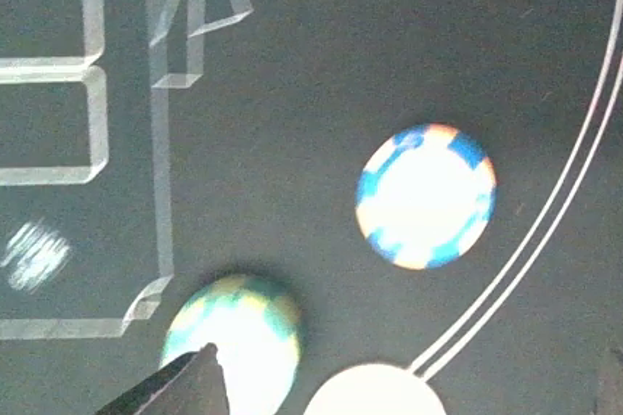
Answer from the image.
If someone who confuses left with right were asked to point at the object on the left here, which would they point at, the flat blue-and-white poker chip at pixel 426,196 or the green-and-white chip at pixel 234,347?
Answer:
the flat blue-and-white poker chip
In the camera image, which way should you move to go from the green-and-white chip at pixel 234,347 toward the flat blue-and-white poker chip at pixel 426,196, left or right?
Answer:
right
